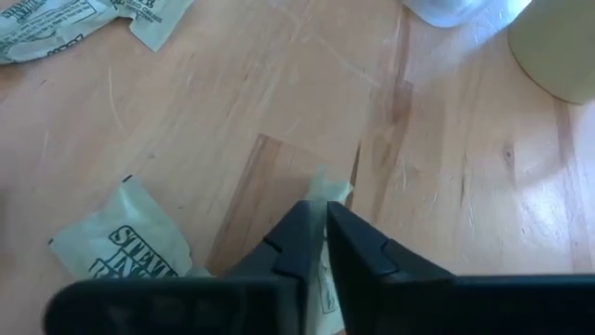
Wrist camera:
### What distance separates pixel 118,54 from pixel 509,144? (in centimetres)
A string stretched from pixel 118,54 to pixel 509,144 would measure 19.7 centimetres.

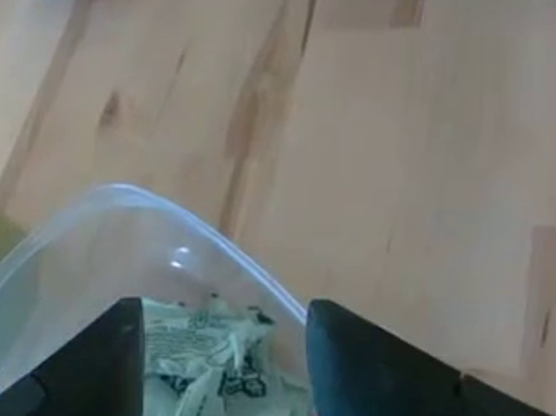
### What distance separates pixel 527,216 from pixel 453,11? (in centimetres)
A string stretched from pixel 527,216 to pixel 453,11 would measure 8.9 centimetres.

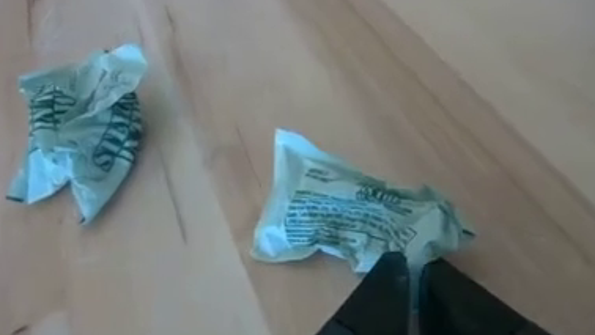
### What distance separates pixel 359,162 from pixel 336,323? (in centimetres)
A string stretched from pixel 359,162 to pixel 336,323 would measure 6.6 centimetres.

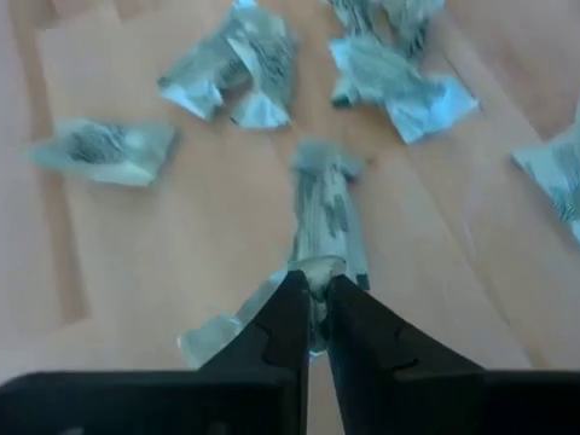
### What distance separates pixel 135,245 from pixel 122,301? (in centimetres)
A string stretched from pixel 135,245 to pixel 122,301 would measure 2.1 centimetres.

